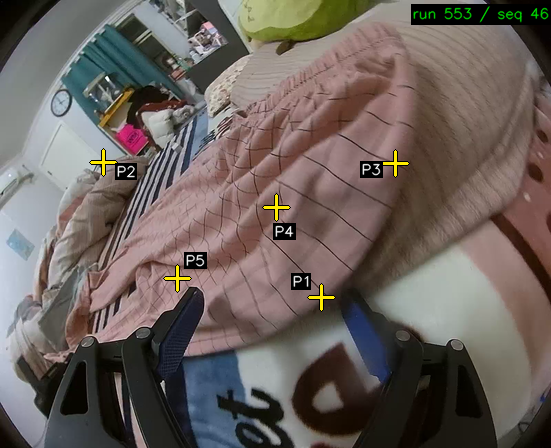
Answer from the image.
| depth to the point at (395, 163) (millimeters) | 70 |
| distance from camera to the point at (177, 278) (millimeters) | 213 |
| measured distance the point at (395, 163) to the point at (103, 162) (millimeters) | 3487 |
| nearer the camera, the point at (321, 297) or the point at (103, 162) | point at (321, 297) |
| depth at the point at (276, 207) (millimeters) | 110 |
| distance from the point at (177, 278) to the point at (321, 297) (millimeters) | 171 |
